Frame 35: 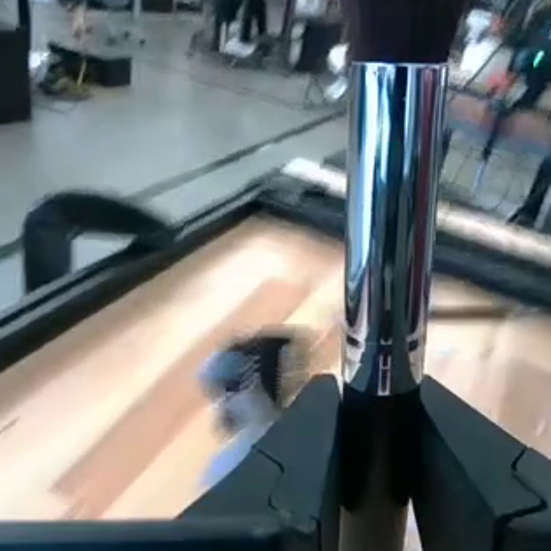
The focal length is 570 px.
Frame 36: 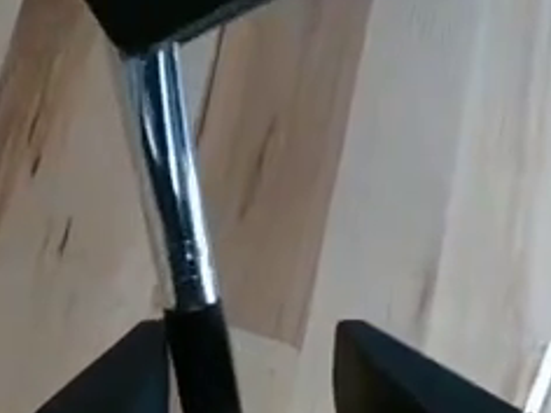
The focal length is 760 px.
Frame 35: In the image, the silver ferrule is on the right.
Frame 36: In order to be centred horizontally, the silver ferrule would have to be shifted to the right.
